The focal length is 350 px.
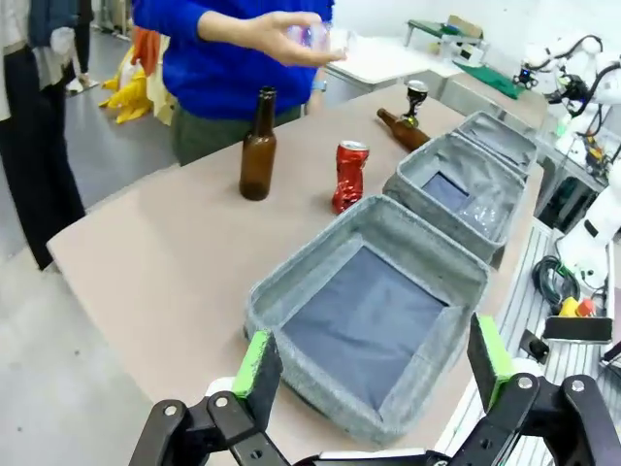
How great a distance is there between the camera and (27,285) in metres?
1.218

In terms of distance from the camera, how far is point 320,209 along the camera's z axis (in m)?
0.613

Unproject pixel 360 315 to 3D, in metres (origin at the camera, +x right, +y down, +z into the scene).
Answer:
(0.067, 0.103, 0.465)

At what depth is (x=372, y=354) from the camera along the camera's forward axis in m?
0.425

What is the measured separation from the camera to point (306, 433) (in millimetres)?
351

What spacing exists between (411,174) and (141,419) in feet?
3.772

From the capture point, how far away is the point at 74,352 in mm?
1103

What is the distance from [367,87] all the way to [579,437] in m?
1.286

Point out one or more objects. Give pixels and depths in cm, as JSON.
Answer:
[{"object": "tan table", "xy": [146, 252], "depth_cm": 47.6}, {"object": "upright brown bottle", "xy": [259, 146], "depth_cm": 51.7}, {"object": "red can", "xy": [349, 176], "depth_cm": 56.4}]

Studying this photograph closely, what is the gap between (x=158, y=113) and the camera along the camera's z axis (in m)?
2.053

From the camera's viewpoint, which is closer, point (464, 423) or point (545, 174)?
point (464, 423)

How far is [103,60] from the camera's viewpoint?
114.40 inches

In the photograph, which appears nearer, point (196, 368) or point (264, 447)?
point (264, 447)

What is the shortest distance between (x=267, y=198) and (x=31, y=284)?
1.366 meters

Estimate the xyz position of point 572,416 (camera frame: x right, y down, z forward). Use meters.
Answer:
(0.072, 0.049, 0.068)

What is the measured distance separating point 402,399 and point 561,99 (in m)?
1.084

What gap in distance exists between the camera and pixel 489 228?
62.1 centimetres

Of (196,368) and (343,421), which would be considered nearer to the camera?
(343,421)
